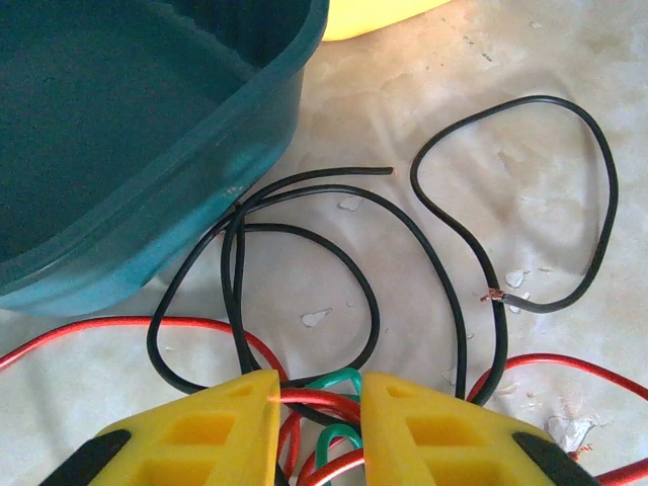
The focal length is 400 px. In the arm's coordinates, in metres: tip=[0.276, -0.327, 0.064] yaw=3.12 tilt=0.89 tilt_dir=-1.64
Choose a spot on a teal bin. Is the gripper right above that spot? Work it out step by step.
Teal bin: at (147, 110)
Spot straight below the gripper: (318, 394)
Offset right in the picture ≈ -0.077 m
Offset up in the picture ≈ 0.121 m
Picture right, in the arm's axes = (cos(yaw), sin(yaw)) = (cos(3.12), sin(3.12)) = (-1.000, 0.022)
Picture up, in the arm's axes = (-sin(yaw), cos(yaw)) = (-0.022, -1.000)
Move = offset right * picture right + offset up * picture up = -0.077 * (-1.000, 0.022) + 0.121 * (-0.022, -1.000) = (0.074, -0.123) m
Goal = tip + move = (0.276, -0.327) + (0.074, -0.123) = (0.350, -0.450) m
Length of the move = sqrt(0.074^2 + (-0.123)^2) = 0.144 m
Lined up (within 0.02 m)? 0.144 >= 0.02, so no
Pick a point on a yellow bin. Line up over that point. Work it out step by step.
Yellow bin: at (351, 17)
Spot straight below the gripper: (318, 394)
Offset right in the picture ≈ 0.015 m
Offset up in the picture ≈ 0.170 m
Picture right, in the arm's axes = (cos(yaw), sin(yaw)) = (cos(3.12), sin(3.12)) = (-1.000, 0.022)
Picture up, in the arm's axes = (-sin(yaw), cos(yaw)) = (-0.022, -1.000)
Move = offset right * picture right + offset up * picture up = 0.015 * (-1.000, 0.022) + 0.170 * (-0.022, -1.000) = (-0.019, -0.170) m
Goal = tip + move = (0.276, -0.327) + (-0.019, -0.170) = (0.257, -0.497) m
Length of the move = sqrt((-0.019)^2 + (-0.170)^2) = 0.171 m
Lined up before moving (within 0.02 m)? 0.171 >= 0.02, so no
